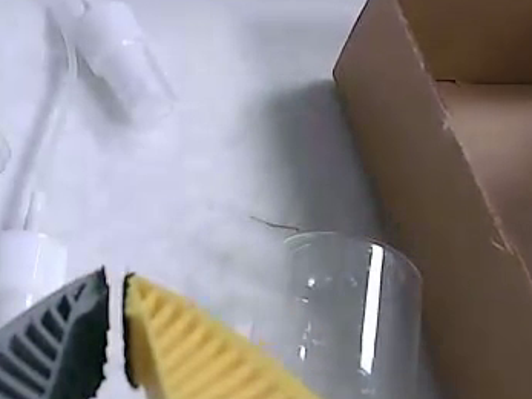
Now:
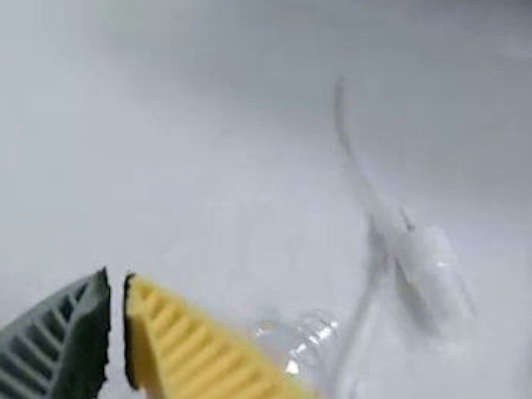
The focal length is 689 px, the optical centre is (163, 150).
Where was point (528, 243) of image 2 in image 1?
[223, 9]
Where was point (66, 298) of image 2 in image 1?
on the gripper
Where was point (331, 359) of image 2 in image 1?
[1, 181]
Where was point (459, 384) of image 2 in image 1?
[160, 171]
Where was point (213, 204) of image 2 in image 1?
out of view
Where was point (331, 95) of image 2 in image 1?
out of view
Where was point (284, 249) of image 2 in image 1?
out of view
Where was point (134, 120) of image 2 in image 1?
out of view
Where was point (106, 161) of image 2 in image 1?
out of view
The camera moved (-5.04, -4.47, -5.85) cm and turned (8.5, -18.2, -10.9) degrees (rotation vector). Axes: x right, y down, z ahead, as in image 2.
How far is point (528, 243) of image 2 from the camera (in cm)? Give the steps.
Match in image 1: (223, 9)
Lens distortion: small
Corrected for the turn = (223, 9) rotated by (-8.5, 18.2, 10.9) degrees = (472, 142)
Parallax in y = 142 − 243 = -101 px
Pixels from centre = 142 − 150 = -8 px
Depth = (focal length × move down − pixels from centre × move ahead) / parallax = (689 × (-4.47) − (-8) × (-5.85)) / (-101) = (-3079.83 − 46.8) / (-101) = -3126.63 / (-101) = 31.0 cm
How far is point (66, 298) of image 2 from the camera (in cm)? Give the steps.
Match in image 1: it moves with the camera, so can't triangulate
Estimated depth ≈ 11.9 cm
